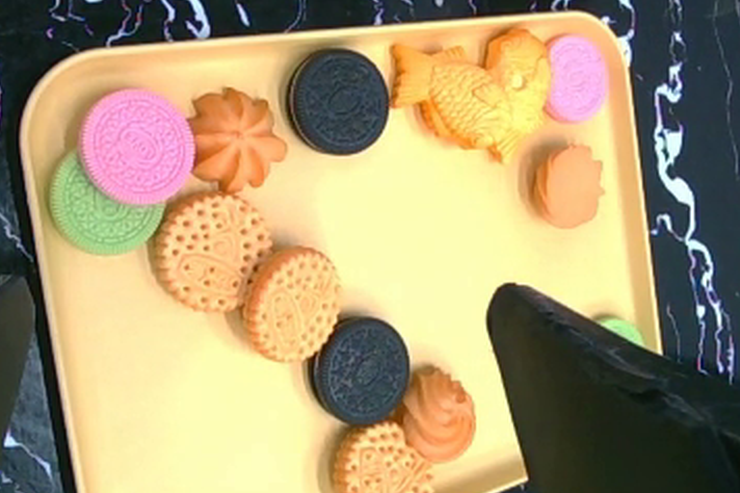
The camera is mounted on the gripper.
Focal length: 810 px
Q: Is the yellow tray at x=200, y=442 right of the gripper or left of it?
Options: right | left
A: left
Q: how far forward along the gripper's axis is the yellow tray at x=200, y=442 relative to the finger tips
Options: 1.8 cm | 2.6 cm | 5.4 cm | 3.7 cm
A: 5.4 cm
